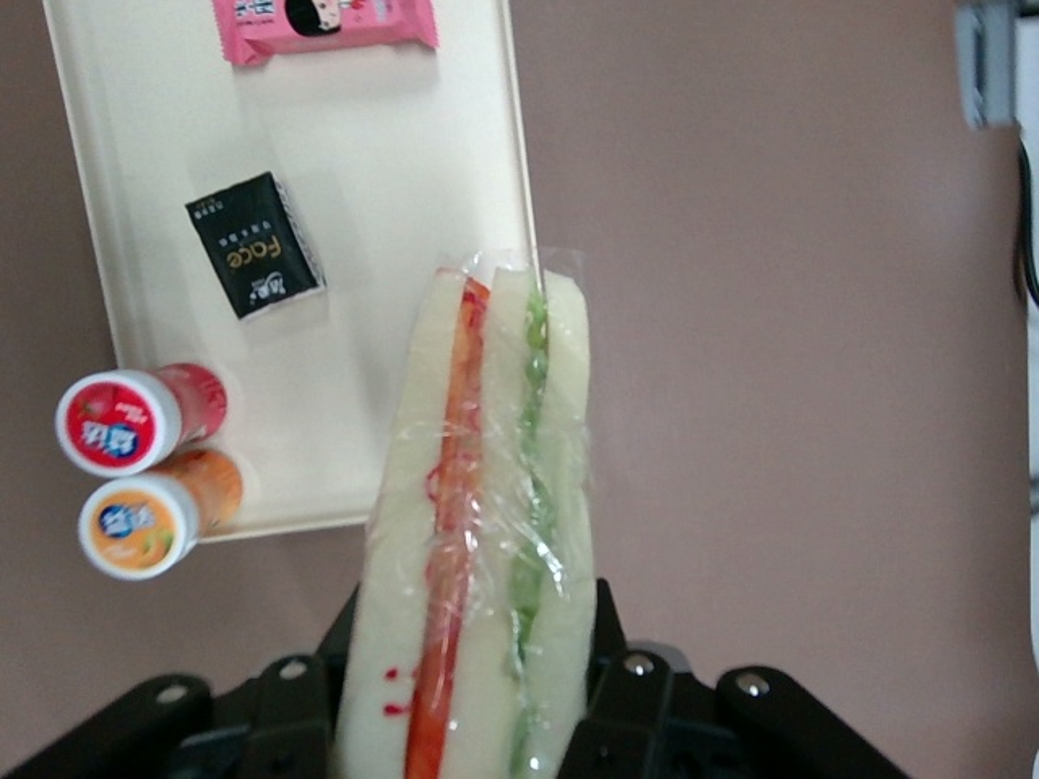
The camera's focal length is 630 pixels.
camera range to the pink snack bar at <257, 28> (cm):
33.9
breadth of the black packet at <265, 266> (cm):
5.3
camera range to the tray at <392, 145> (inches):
15.1
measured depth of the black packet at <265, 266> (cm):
36.1
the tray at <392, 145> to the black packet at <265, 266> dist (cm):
10.7
